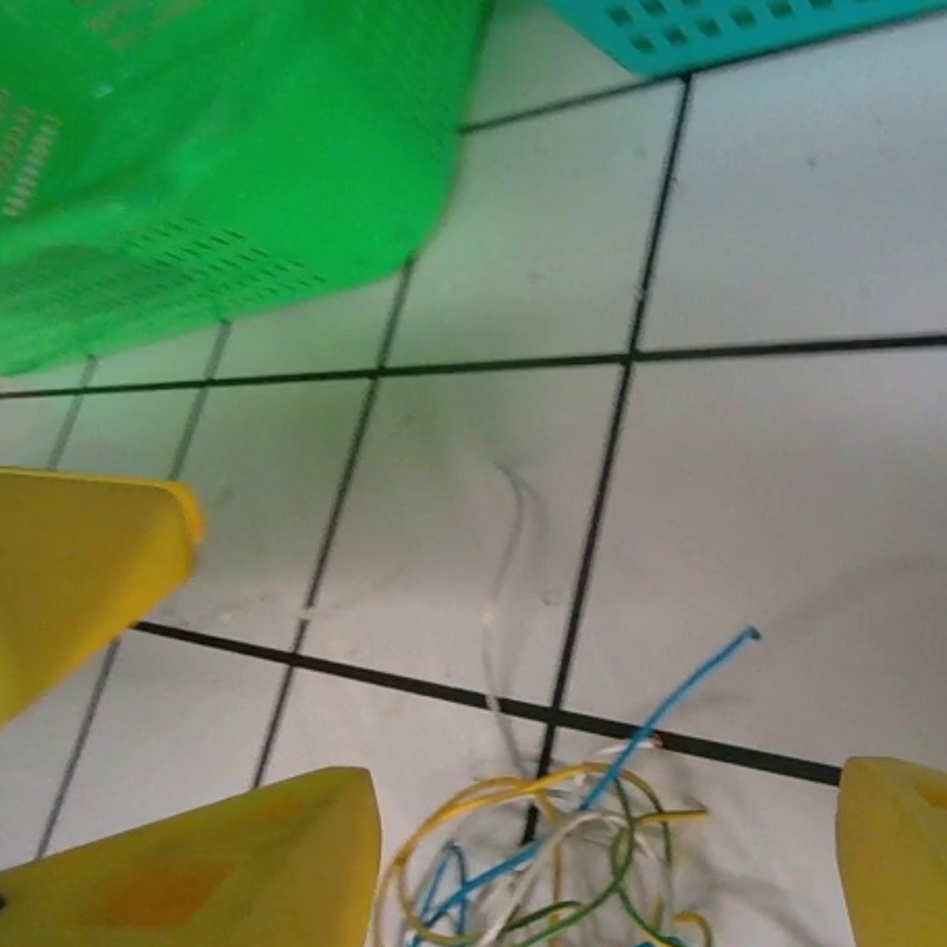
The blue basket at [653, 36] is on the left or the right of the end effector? right
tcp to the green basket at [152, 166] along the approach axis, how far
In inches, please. 6
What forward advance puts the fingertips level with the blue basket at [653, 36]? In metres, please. 0.21
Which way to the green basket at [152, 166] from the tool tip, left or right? left
